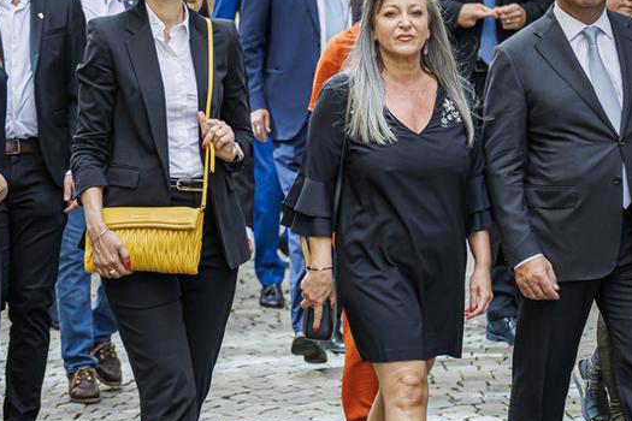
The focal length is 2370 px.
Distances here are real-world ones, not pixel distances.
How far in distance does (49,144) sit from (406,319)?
2359 mm

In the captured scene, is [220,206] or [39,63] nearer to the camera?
[220,206]

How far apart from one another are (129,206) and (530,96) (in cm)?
149

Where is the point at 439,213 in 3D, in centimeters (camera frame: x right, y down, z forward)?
(41, 1, 794)

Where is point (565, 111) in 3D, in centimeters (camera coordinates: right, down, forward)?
(85, -34, 826)

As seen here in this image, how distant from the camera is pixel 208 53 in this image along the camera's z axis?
26.3 ft

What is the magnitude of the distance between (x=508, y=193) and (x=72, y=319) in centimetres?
341

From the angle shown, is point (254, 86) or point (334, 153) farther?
point (254, 86)

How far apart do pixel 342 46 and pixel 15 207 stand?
1.52 meters

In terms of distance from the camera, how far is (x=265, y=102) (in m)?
12.5

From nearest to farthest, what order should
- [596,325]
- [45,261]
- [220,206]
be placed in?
[220,206] < [45,261] < [596,325]

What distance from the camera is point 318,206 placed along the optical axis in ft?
26.2

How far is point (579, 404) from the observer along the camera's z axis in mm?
11018

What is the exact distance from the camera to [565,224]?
8227mm

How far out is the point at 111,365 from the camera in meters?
11.5

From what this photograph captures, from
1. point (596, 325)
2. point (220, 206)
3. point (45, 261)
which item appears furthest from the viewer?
point (596, 325)

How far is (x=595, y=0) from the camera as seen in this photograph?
329 inches

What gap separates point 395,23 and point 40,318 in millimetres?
2422

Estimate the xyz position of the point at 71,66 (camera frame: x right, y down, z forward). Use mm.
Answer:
(-1005, -593, 9741)

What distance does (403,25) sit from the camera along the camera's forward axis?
26.0ft

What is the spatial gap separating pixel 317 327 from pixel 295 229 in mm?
3922

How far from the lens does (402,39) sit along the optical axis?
7.93m

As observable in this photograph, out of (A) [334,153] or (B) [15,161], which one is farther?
(B) [15,161]
